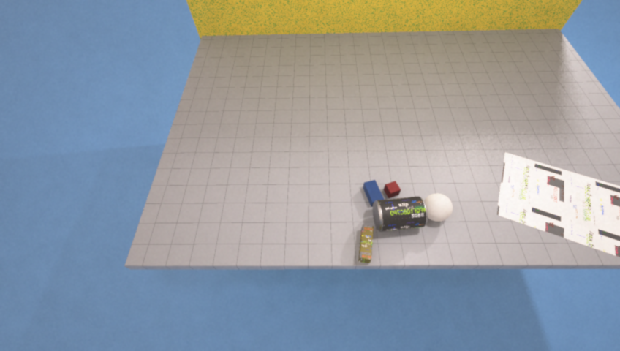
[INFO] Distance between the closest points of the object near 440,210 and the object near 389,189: 60 millimeters
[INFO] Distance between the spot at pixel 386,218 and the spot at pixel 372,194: 94 millimeters
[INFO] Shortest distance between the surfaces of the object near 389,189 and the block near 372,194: 19 millimeters
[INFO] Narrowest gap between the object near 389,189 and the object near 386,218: 24 millimeters
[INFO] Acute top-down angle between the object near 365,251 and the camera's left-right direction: 80 degrees
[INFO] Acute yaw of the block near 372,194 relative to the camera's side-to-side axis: 75 degrees
